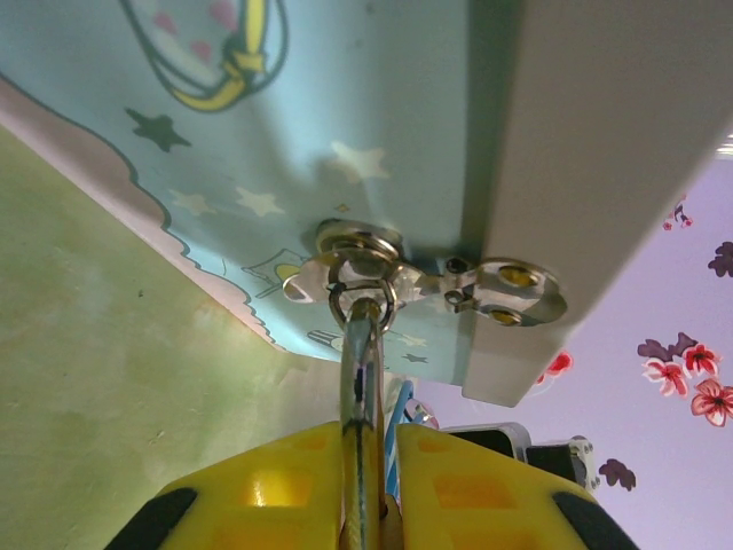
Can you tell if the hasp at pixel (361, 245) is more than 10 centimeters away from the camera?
No
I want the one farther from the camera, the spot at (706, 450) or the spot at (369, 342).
Looks like the spot at (706, 450).
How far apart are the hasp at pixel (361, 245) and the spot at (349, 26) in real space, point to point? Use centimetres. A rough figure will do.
About 3 centimeters apart.
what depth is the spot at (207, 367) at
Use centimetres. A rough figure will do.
The spot at (207, 367) sits about 11 centimeters away.
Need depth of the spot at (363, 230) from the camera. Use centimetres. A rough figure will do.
Somewhere near 6 centimeters.
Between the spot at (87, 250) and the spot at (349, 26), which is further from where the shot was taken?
The spot at (87, 250), by depth.
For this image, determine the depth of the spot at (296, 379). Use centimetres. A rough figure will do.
The camera is 16 centimeters from the spot at (296, 379).
